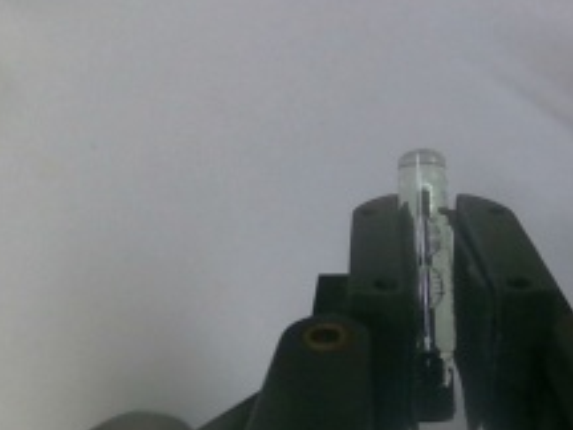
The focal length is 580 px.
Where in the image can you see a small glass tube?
(425,253)

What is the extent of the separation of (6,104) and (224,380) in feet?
0.492

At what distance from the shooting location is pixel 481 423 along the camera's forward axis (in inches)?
3.04

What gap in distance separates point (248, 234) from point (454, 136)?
0.230ft

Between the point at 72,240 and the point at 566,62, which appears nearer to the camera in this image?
the point at 566,62

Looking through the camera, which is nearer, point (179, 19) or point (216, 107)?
point (216, 107)

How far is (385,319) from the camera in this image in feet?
0.254

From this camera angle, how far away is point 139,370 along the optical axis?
0.545ft

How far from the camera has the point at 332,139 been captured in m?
0.186

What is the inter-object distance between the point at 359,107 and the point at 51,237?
10.8 cm

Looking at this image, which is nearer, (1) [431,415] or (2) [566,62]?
(1) [431,415]

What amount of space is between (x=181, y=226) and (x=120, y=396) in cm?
5.2

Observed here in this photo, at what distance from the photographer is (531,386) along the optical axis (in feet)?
0.239

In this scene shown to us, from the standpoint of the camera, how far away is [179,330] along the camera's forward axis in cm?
16.8

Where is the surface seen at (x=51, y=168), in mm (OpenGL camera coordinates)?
(-81, 16, -215)

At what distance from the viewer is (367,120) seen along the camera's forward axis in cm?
18.6

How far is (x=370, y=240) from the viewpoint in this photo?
3.58 inches

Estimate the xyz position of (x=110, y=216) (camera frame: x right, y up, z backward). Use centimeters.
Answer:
(-5.6, 0.0, -19.7)
